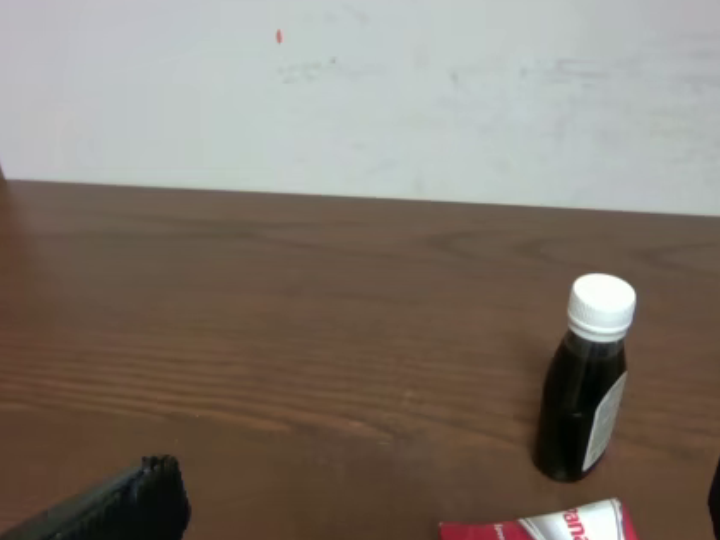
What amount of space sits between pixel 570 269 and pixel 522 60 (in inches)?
7.92

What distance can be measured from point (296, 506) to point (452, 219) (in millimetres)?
357

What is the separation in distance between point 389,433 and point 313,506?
62 mm

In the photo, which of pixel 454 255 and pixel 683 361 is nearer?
pixel 683 361

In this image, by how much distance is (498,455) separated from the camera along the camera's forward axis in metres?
0.30

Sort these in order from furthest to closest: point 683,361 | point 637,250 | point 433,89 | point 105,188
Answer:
point 105,188 > point 433,89 > point 637,250 > point 683,361

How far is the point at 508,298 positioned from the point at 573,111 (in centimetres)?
21.2

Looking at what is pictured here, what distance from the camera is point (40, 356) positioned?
41.6 cm

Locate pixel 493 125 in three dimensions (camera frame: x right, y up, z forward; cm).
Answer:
(13.4, 14.5, 54.7)

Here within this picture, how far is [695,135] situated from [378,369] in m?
0.39

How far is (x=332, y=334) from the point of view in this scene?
41.7cm

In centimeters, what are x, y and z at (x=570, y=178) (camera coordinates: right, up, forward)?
(21.9, 9.6, 55.7)

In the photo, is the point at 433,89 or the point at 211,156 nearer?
the point at 433,89

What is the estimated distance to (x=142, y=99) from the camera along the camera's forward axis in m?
0.62

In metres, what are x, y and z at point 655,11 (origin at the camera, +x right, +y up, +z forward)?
(0.259, 0.229, 0.460)

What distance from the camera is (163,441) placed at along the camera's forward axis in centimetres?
33.6

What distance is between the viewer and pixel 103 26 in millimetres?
592

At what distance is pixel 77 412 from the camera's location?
362mm

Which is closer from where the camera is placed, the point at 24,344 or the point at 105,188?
the point at 24,344

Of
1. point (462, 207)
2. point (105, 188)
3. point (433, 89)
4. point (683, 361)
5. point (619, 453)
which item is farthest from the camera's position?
point (105, 188)

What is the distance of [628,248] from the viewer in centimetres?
50.2

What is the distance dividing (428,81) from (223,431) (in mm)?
373

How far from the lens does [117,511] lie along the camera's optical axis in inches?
3.18
